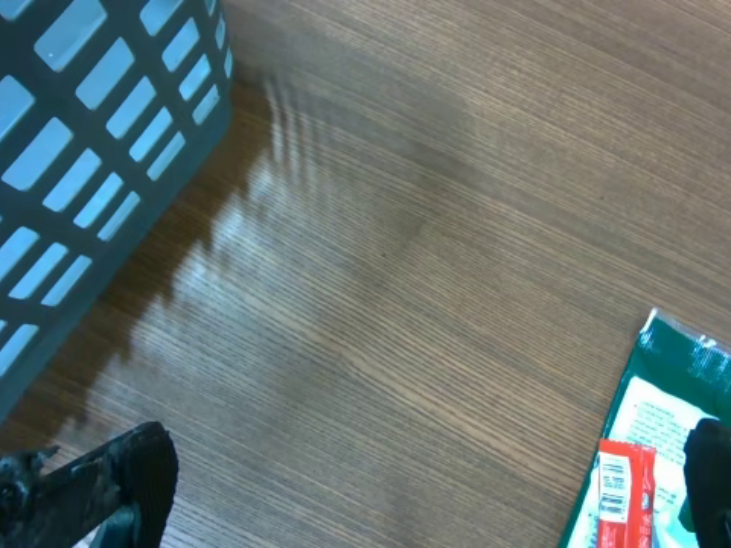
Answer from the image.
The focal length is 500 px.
If this photo were printed on thin paper and viewed from the front, which side would the green package seen at (692, 381) be on, right or left?
right

To move the red packet seen at (626, 461) away from the middle of the image, do I slide it right or left?
right

